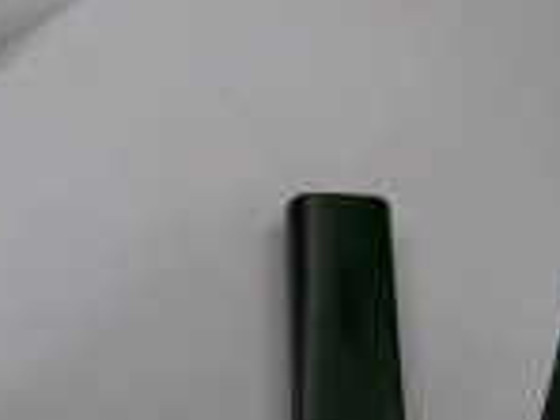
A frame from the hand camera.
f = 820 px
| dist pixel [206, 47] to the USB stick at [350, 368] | 0.09 m |
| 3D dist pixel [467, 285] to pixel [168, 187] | 0.06 m |
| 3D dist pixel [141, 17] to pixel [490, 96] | 0.08 m |
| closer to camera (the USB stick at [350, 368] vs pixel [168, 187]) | The USB stick at [350, 368] |
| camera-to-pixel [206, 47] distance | 0.19 m |
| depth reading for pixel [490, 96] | 0.19 m |
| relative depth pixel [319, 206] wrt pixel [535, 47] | -0.05 m |
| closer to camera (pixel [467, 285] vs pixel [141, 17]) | Pixel [467, 285] |
